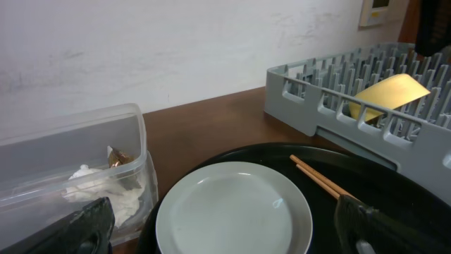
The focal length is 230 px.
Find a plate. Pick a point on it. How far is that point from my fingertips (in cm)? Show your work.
Where the fingertips would meet: pixel (223, 208), depth ~ 9.5 cm
Plate: pixel (234, 210), depth ~ 30.6 cm
Forward = object depth - fingertip depth = 30.6 - 9.5 = 21.1 cm
Right of the fingertips ~ 1.2 cm
Down from the fingertips ~ 7.7 cm
Total distance = sqrt(forward**2 + right**2 + down**2) = sqrt(21.1**2 + 1.2**2 + 7.7**2) = 22.5 cm
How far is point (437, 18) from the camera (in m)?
0.207
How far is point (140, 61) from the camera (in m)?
0.552
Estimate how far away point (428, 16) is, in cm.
21.1
